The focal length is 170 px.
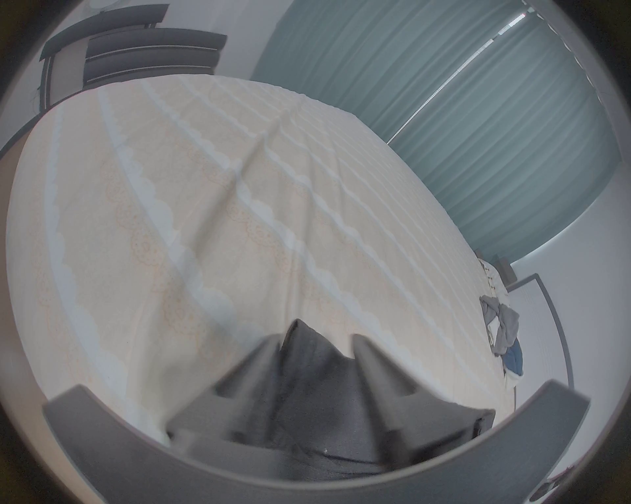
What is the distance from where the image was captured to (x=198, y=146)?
0.438ft

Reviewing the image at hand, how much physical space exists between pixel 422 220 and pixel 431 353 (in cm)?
36.2

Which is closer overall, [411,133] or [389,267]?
[389,267]

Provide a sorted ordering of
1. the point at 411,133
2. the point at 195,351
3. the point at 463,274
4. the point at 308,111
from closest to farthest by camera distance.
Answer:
1. the point at 195,351
2. the point at 308,111
3. the point at 463,274
4. the point at 411,133

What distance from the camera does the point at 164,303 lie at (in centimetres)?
7.1

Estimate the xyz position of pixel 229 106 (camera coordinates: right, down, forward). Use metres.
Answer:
(-0.138, -0.235, 0.205)

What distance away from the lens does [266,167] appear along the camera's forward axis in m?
0.171

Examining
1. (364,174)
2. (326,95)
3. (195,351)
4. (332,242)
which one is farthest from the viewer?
(326,95)

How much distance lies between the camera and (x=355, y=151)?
1.279ft

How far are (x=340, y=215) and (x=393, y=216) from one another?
0.493ft

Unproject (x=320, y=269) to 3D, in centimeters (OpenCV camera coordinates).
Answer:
(0.5, 1.5, 14.3)

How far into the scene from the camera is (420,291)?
0.728ft

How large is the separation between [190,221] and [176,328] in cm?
6.9

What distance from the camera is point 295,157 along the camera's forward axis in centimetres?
21.3

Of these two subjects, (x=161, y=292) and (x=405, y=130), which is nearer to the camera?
(x=161, y=292)

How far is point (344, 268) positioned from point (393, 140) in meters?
1.504

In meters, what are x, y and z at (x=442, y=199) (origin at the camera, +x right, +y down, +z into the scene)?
(1.102, -0.454, 1.224)

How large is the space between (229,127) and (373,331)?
0.939 feet

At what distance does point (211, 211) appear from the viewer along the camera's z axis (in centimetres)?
11.1

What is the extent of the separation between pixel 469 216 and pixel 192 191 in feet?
5.955

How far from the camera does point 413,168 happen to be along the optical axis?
47.79 inches

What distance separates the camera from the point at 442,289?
0.275 meters

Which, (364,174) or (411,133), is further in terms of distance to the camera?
(411,133)
